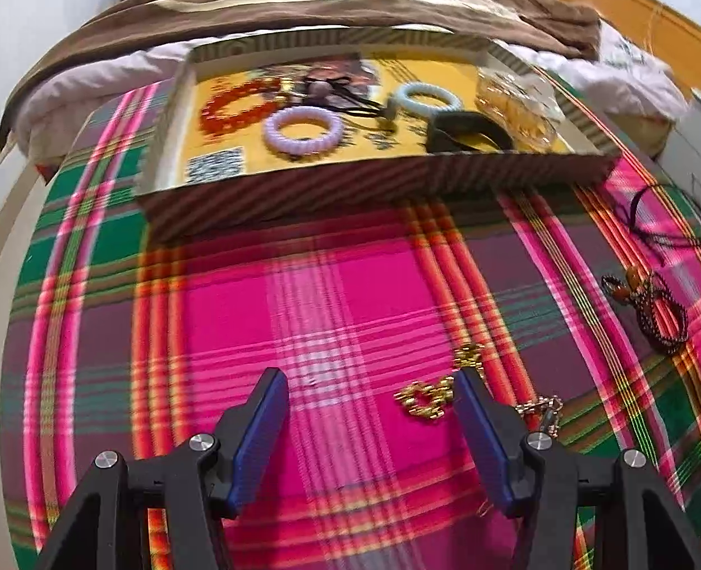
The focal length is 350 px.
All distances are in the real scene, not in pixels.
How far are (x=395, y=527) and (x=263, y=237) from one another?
0.473ft

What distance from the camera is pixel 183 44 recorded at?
0.45 m

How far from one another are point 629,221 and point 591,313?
0.12m

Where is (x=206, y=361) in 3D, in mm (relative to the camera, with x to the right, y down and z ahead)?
(-61, 32, 134)

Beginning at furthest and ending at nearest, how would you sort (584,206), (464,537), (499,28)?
(499,28), (584,206), (464,537)

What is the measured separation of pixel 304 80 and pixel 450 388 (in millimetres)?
249

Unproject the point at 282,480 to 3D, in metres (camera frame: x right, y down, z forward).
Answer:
(-0.026, 0.072, 0.111)

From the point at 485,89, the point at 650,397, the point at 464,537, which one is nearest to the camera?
the point at 464,537

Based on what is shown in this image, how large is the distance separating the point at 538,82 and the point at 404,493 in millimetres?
300

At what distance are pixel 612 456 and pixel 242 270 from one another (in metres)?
0.20

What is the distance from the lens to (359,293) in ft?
0.51

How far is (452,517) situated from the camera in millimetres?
104

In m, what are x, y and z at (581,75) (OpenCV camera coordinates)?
(0.541, -0.505, 0.571)

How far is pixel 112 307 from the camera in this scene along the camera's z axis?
0.14 m

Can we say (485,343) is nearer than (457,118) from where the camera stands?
Yes

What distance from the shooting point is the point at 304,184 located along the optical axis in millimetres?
157

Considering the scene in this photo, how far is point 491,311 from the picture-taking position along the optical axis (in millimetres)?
153

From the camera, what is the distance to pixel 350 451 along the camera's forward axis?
11.8 centimetres

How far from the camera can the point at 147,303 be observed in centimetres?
14.7

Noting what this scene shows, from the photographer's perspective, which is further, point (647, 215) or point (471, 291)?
point (647, 215)

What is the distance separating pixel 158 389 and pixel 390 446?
9.8 centimetres

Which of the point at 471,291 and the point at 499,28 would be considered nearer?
the point at 471,291

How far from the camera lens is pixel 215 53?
26.2cm
